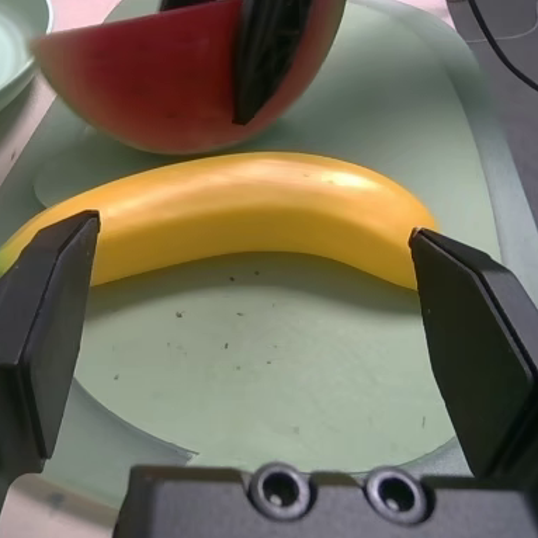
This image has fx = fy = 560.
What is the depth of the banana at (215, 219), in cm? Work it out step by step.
True size: about 13.5 cm
Endpoints: (36, 217), (435, 222)
Size in pixels = sqrt((435 - 36)^2 + (222 - 217)^2) = 399 px
Distance from the camera = focal length * true size / size in pixels = 560 * 13.5 / 399 = 18.9 cm
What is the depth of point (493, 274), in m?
0.097
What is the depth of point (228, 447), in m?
0.160
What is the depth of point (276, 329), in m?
0.187
